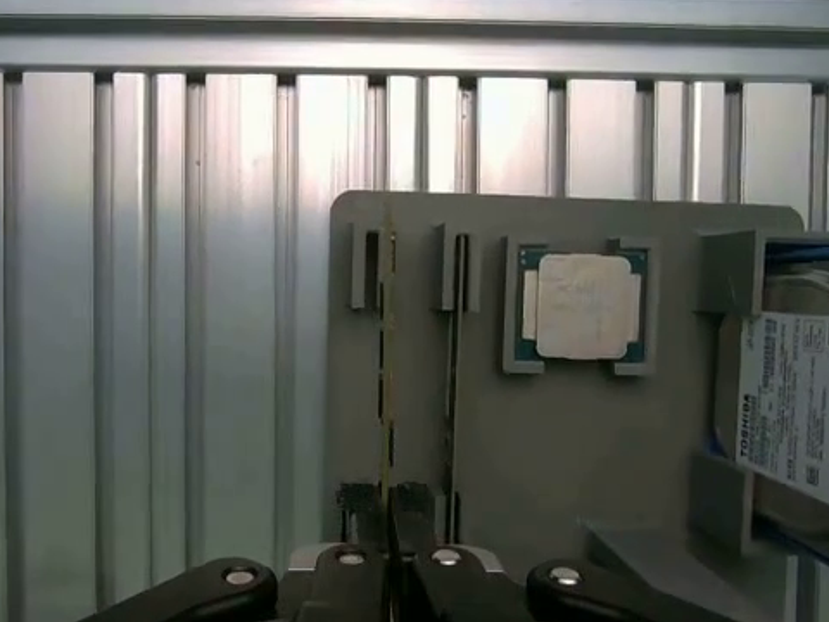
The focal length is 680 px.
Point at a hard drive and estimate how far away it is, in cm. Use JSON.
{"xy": [814, 415], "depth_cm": 23.0}
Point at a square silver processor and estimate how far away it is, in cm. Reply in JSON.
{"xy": [582, 308], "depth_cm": 28.1}
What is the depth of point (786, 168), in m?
0.302
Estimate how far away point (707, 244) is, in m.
0.290
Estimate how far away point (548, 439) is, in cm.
29.5
